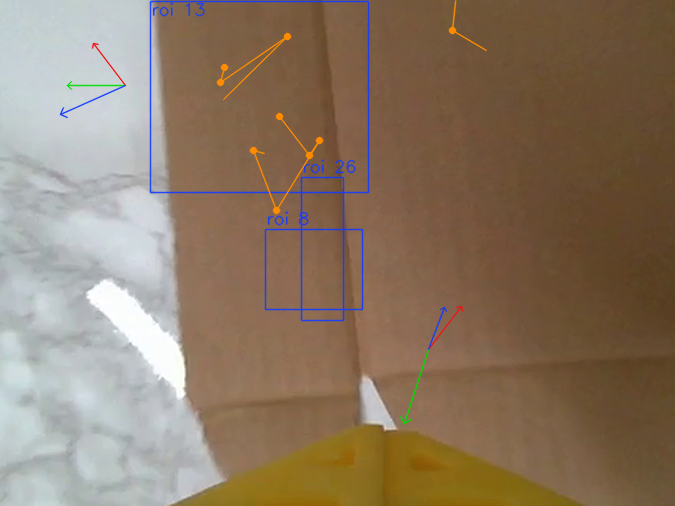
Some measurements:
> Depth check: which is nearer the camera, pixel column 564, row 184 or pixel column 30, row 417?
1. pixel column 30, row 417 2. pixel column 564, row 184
2. pixel column 564, row 184
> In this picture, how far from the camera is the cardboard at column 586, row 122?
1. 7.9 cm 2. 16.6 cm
2. 16.6 cm
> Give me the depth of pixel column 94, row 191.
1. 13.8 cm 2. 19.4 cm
2. 19.4 cm
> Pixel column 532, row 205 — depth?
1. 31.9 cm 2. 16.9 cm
2. 16.9 cm
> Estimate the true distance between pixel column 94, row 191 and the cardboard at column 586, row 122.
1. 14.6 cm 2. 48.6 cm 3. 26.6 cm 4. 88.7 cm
1. 14.6 cm
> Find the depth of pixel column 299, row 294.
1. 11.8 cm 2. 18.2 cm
2. 18.2 cm
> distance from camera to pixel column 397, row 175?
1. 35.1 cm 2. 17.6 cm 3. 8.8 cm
2. 17.6 cm
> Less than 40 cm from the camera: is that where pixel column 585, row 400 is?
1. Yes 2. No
1. Yes
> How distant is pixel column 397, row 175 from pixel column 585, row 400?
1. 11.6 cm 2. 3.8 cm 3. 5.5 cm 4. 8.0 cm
4. 8.0 cm
